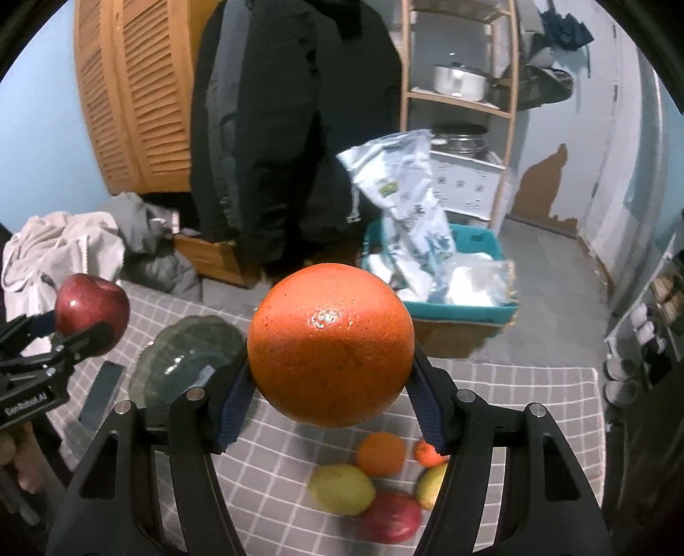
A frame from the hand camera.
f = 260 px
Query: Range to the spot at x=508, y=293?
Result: Roughly 43.4 centimetres.
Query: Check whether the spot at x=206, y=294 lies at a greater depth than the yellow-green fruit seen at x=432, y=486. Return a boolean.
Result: True
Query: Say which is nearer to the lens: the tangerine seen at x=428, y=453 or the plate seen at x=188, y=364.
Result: The tangerine.
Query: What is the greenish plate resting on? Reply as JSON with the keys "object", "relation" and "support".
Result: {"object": "greenish plate", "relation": "on", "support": "grey checked cloth"}
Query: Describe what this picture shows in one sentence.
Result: A gripper holds up an orange fruit in a cluttered room, above a checked cloth with more fruit and a plate on it, while another robot gripper at the left holds a red apple.
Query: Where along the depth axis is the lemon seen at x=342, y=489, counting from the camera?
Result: Roughly 21.5 centimetres.
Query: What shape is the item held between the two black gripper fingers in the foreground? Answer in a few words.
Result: Round, like a ball
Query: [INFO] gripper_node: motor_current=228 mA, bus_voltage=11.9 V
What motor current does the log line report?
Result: The log line reports a motor current of 228 mA.
